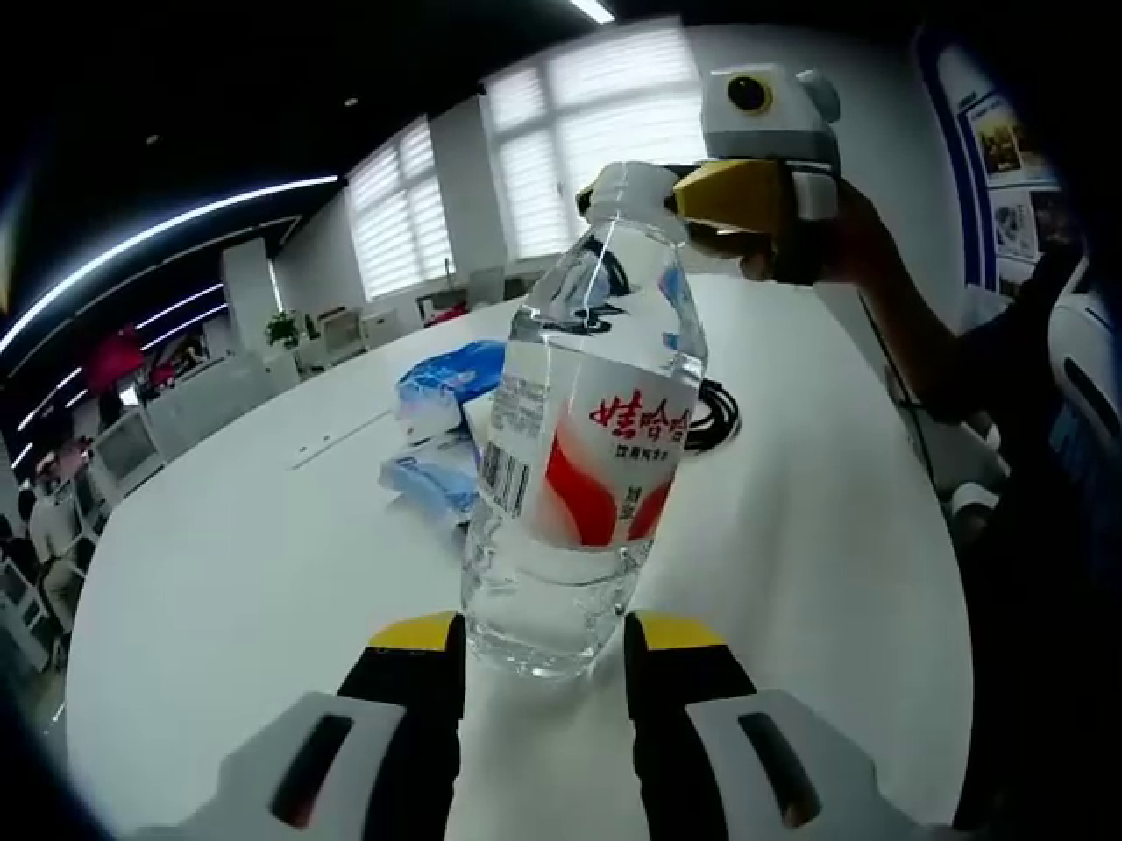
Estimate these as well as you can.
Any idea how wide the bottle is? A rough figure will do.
Around 54mm across.

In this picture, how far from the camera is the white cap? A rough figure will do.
89mm from the camera.

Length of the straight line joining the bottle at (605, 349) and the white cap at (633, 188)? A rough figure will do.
That's roughly 53mm.

